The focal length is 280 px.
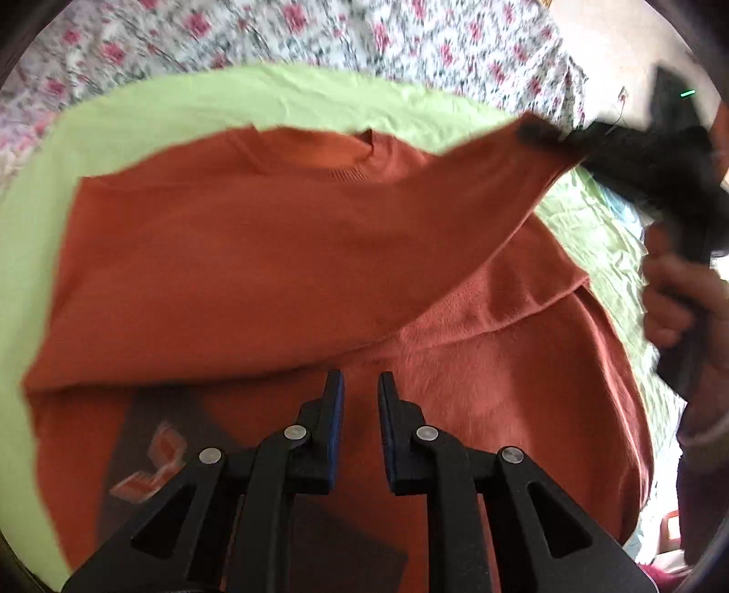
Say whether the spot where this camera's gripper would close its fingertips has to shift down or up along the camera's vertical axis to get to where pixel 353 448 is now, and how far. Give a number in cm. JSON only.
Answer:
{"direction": "down", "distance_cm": 3.1}

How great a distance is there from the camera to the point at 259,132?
0.22m

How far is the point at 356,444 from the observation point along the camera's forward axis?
0.12 metres

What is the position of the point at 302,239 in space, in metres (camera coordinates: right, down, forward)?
(-0.034, -0.040, 0.165)

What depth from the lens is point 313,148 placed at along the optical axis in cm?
23.9

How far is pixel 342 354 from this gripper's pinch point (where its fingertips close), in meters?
0.02

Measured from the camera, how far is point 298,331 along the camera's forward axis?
13.5 centimetres

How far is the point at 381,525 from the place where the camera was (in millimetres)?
101

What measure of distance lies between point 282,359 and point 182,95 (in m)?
0.39

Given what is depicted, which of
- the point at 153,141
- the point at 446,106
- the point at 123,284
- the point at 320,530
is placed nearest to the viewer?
the point at 320,530

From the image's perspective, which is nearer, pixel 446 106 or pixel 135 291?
pixel 135 291

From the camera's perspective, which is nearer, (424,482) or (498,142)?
(424,482)

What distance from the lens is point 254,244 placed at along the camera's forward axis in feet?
0.51

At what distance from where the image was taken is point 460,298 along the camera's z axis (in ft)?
0.57

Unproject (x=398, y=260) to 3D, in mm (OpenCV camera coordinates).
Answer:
(24, -28, 170)

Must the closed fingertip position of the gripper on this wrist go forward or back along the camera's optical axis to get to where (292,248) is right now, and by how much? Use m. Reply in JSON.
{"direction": "forward", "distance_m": 0.030}

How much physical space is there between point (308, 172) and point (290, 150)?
38 mm

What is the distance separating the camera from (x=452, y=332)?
16.0cm

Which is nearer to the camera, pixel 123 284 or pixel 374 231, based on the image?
pixel 123 284

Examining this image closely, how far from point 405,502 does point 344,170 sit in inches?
9.94

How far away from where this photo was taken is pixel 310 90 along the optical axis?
12.11 inches

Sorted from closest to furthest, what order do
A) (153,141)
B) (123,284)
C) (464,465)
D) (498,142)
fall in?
(464,465)
(123,284)
(498,142)
(153,141)

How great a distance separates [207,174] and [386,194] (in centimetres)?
14.3

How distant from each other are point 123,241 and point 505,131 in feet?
0.91

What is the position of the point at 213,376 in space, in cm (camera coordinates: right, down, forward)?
(-6.9, 3.3, 11.7)

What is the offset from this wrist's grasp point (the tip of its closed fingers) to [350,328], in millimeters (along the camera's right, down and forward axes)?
(-4, -24, 13)

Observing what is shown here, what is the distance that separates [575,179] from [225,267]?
0.73 meters
